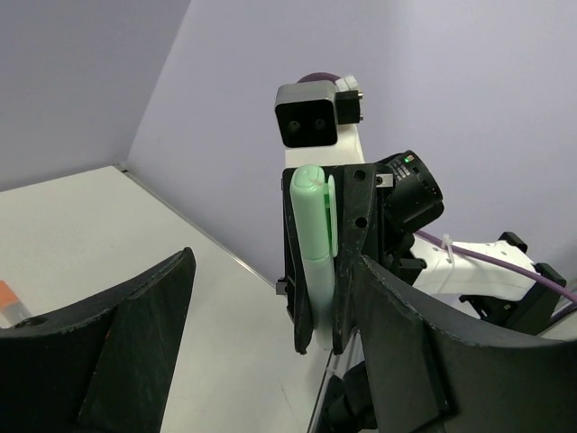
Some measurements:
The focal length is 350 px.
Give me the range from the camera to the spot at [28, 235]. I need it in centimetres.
60 cm
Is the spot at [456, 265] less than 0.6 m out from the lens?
yes
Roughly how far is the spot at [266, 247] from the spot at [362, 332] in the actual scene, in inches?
31 in
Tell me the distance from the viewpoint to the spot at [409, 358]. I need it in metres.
0.08 m
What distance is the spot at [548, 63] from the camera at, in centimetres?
64 cm
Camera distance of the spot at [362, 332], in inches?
5 in
